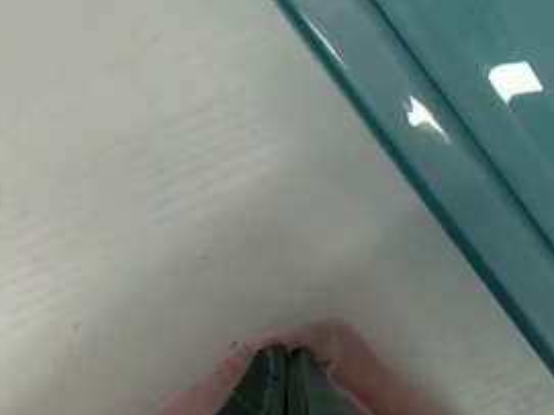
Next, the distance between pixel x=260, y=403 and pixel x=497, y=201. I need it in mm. 143 millimetres
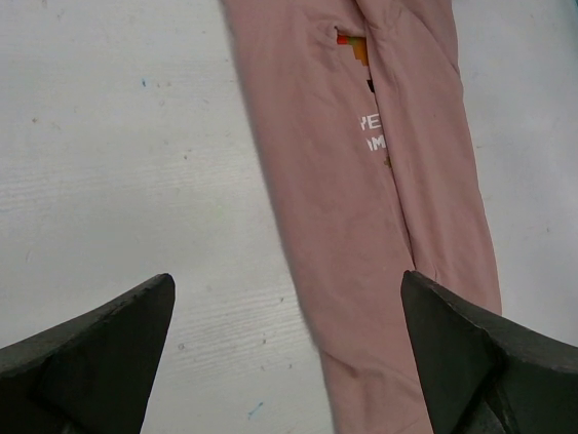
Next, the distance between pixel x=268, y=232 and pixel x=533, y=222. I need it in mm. 331 millimetres
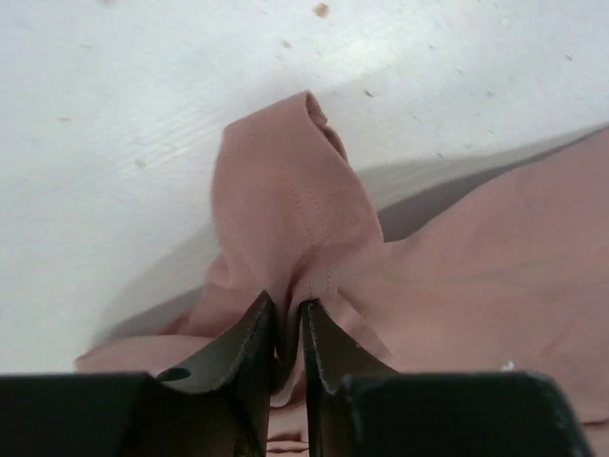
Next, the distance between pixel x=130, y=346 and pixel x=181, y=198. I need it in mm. 103 millimetres
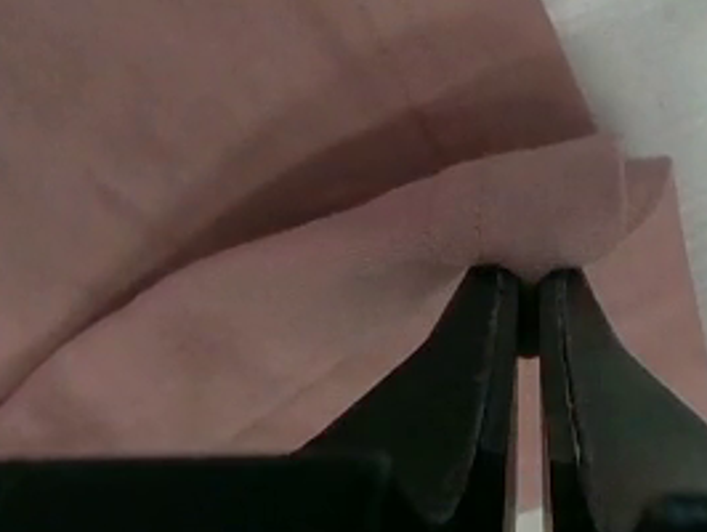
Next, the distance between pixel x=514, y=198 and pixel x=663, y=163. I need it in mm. 39 millimetres
